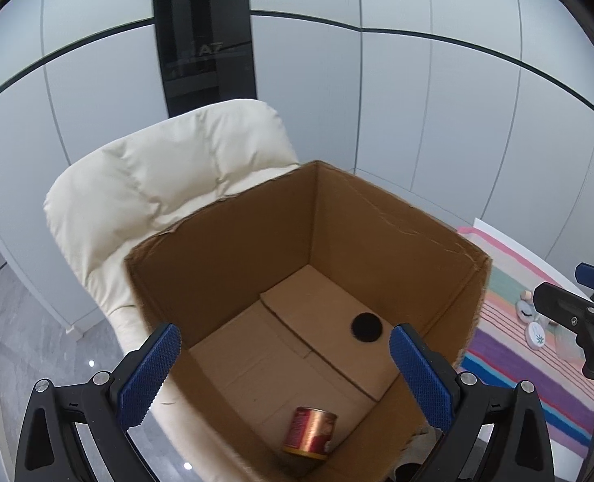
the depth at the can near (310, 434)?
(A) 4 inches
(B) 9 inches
(B)
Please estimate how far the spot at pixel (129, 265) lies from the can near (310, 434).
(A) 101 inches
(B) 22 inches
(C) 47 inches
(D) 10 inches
(D)
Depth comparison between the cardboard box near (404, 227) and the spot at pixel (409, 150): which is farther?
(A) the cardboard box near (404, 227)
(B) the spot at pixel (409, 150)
(B)
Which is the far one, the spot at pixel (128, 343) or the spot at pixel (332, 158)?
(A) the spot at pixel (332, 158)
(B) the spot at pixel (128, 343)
(A)
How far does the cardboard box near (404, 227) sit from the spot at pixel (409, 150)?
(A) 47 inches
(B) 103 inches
(A)
